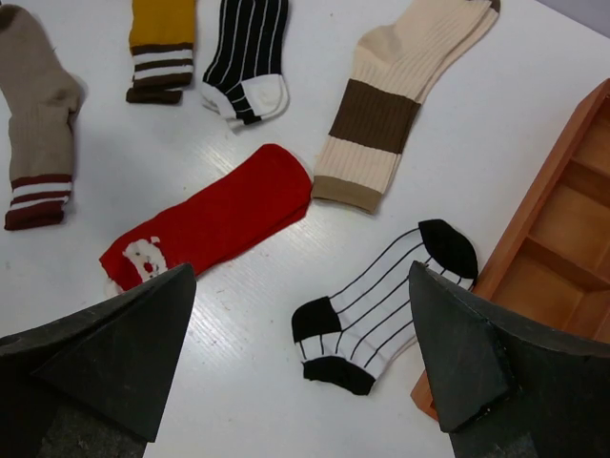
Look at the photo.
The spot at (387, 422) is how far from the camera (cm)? 34.4 centimetres
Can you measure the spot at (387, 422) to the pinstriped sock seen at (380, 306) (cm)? 10.5 centimetres
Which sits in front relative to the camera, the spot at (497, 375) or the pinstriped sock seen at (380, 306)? the spot at (497, 375)
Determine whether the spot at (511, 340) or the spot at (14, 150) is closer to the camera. the spot at (511, 340)
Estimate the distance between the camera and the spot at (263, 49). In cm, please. 43.3 centimetres
